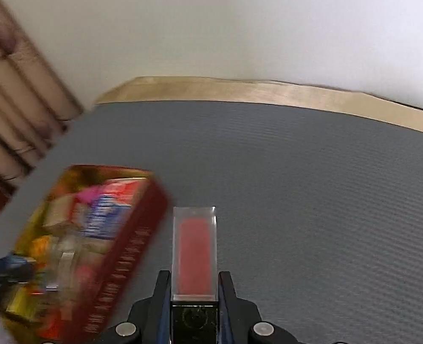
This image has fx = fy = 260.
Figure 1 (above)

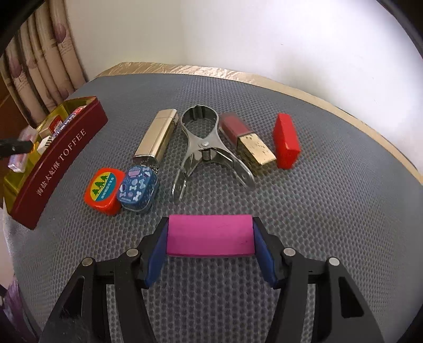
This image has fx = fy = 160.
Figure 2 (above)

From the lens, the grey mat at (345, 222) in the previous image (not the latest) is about 209 millimeters away.
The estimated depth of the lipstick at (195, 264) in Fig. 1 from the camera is 95 millimeters.
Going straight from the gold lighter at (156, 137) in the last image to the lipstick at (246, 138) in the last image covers 99 millimeters.
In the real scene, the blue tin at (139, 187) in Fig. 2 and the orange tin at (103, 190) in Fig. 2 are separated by 43 millimeters, point to point.
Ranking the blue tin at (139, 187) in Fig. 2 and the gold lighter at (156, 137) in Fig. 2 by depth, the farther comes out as the gold lighter.
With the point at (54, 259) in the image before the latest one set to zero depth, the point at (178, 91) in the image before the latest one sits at 246 millimeters.
